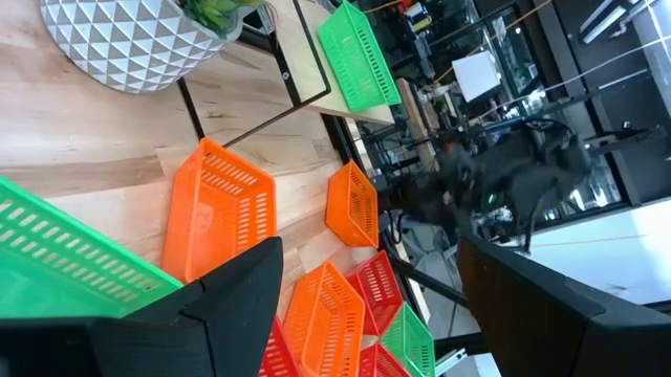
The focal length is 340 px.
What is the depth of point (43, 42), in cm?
29.8
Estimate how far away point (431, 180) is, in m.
0.64
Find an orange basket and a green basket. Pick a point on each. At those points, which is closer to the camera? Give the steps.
Orange basket: at (222, 220), depth ≈ 41.1 cm
Green basket: at (73, 275), depth ≈ 25.2 cm
Comparison: 25.2 < 41.1
Closer to the camera: green basket
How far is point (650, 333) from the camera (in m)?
0.05
